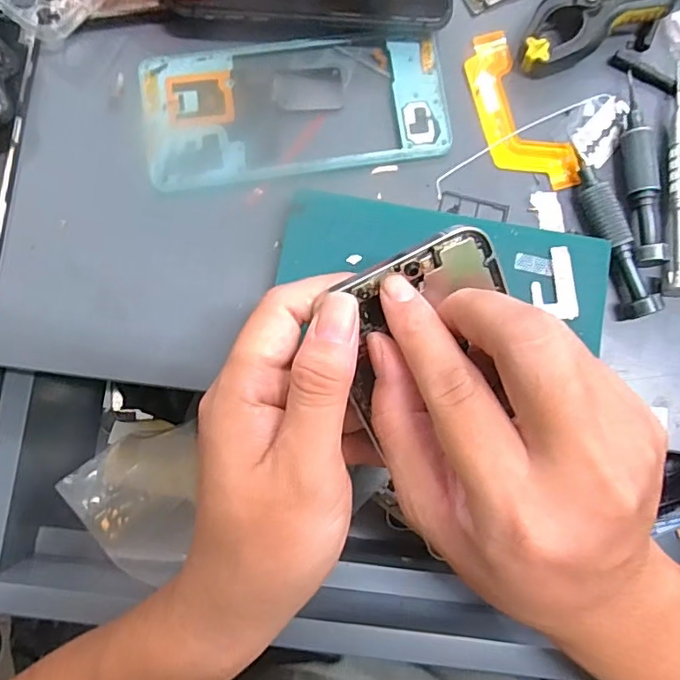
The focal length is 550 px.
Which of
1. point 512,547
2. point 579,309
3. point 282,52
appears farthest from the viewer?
point 282,52

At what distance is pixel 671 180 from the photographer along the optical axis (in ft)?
0.979

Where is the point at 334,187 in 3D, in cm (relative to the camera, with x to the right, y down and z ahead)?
(-0.3, -8.3, 29.9)

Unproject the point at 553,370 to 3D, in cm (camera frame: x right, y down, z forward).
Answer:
(6.4, 0.9, 16.6)

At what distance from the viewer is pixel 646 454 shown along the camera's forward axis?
17.8 centimetres

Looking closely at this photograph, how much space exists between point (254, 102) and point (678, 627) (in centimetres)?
31.3

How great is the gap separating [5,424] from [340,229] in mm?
229

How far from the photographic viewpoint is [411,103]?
0.985 feet

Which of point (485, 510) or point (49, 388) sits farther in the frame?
point (49, 388)

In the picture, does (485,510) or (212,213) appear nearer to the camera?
(485,510)

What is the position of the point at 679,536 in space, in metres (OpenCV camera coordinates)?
(0.273, 0.158, 0.444)

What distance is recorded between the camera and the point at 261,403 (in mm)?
212

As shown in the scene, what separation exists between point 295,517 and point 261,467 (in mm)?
22

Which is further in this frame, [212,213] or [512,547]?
[212,213]

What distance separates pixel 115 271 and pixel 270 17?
0.157 metres

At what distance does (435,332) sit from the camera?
19.7 centimetres

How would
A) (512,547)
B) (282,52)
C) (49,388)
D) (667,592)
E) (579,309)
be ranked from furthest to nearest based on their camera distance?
(49,388) → (282,52) → (579,309) → (667,592) → (512,547)

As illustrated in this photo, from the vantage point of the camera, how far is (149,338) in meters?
0.293

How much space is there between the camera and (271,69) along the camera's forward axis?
0.303 metres

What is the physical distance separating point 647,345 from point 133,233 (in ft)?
0.919

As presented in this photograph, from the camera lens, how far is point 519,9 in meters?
0.314

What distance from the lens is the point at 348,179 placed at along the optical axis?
0.301 m

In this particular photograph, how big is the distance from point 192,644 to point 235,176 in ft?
0.730
